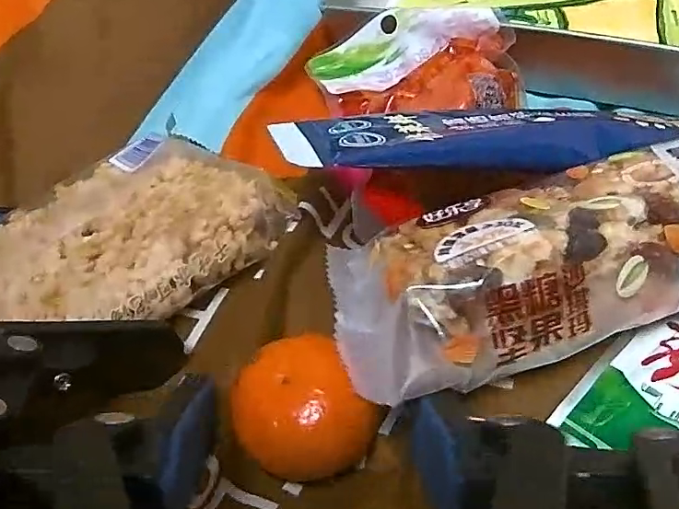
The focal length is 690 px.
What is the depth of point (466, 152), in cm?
17.1
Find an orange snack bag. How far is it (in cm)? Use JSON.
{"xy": [431, 79], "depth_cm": 22.8}
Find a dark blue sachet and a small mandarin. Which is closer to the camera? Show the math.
Dark blue sachet: at (450, 137), depth: about 17.6 cm
Small mandarin: at (303, 404), depth: about 13.9 cm
Compare the depths: 13.9 < 17.6
Answer: small mandarin
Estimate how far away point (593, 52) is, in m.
0.229
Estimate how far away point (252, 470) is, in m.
0.147
